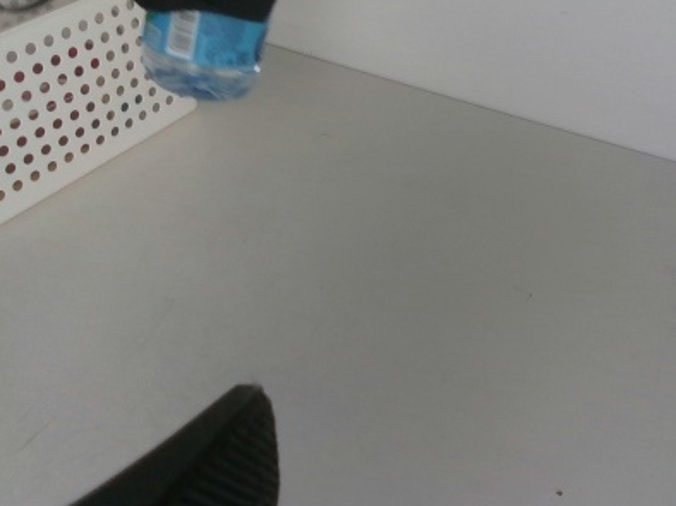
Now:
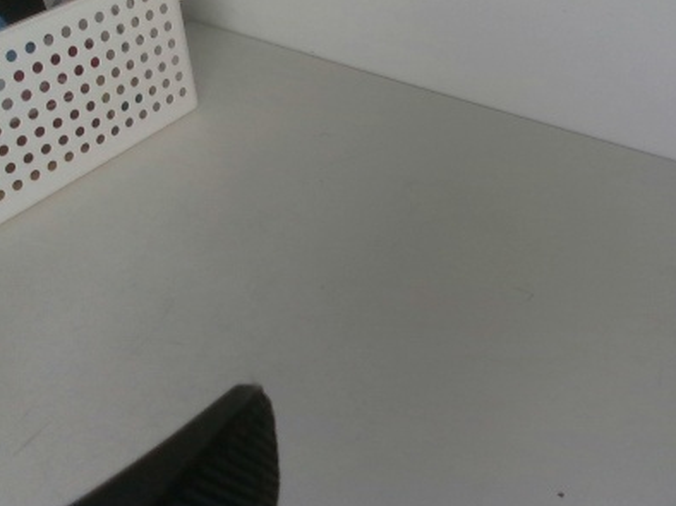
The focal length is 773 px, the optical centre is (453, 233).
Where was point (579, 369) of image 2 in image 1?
[578, 369]
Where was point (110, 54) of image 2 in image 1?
[110, 55]
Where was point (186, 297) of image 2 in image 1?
[186, 297]
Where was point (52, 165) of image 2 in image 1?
[52, 166]
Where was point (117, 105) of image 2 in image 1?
[117, 106]
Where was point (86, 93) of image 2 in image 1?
[86, 94]
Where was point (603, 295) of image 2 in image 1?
[601, 296]
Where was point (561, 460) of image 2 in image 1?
[561, 459]
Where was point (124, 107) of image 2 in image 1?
[123, 108]
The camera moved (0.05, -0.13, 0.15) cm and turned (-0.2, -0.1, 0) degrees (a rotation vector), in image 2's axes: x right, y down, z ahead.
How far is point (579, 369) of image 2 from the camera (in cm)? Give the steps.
In image 1: (578, 369)
Lens distortion: small
With the camera's turn undone = (578, 369) rotated by (0.2, 0.1, 0) degrees = (579, 366)
Shift in y = 366 - 369 = -3 px, too small to triangulate
Estimated depth ≈ 48.9 cm
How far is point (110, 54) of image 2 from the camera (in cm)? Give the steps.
In image 1: (110, 55)
Lens distortion: small
With the camera's turn undone = (110, 55) rotated by (0.2, 0.1, 0) degrees = (111, 52)
Shift in y = 52 - 54 = -2 px, too small to triangulate
Estimated depth ≈ 64.4 cm
